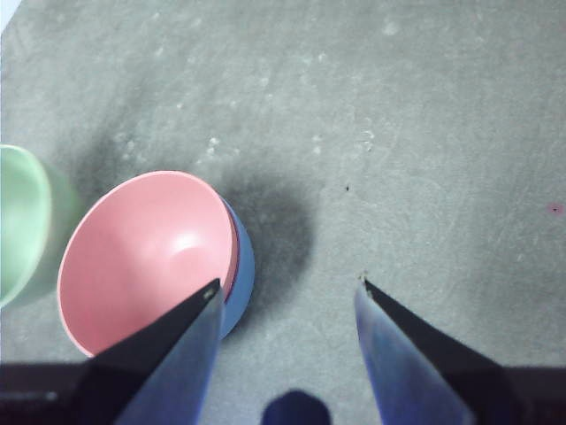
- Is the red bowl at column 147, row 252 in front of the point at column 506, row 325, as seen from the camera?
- no
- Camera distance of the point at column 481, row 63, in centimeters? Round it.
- The point at column 481, row 63 sits about 36 centimeters away.
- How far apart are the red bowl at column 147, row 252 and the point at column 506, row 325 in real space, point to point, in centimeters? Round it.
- I'd say 30 centimeters.
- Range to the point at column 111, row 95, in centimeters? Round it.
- It's roughly 55 centimeters from the lens.
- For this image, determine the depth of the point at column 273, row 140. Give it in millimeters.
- About 417 millimeters from the camera.
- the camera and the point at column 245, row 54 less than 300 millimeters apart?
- no
